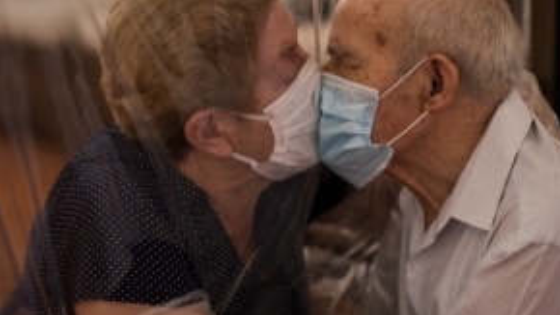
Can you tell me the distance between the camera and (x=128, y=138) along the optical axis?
1540 millimetres

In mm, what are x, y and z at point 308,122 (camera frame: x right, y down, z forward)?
(33, -41, 1635)

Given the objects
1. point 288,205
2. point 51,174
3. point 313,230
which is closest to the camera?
point 51,174

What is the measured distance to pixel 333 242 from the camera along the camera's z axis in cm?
205

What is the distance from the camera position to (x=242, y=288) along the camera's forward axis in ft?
5.43

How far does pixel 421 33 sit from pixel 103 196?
416 mm

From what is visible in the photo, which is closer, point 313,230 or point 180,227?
point 180,227

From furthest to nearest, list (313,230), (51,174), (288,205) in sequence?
(313,230)
(288,205)
(51,174)

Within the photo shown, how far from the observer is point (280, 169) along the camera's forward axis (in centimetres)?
165

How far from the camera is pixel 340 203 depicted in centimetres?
203

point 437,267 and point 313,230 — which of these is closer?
point 437,267

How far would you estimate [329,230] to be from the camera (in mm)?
2065

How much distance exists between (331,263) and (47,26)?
0.74 m

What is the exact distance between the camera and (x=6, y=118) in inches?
54.8

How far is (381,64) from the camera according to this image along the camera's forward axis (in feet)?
5.30

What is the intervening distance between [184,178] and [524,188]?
15.5 inches

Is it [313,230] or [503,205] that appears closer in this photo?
[503,205]

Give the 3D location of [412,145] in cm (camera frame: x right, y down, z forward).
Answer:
(16, -1, 167)

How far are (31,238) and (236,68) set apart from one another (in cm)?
30

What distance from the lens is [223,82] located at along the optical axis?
1539mm

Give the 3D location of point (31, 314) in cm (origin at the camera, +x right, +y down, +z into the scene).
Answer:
(-27, 17, 149)

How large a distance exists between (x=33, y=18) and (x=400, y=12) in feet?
1.45

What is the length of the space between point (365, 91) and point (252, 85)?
0.14 m
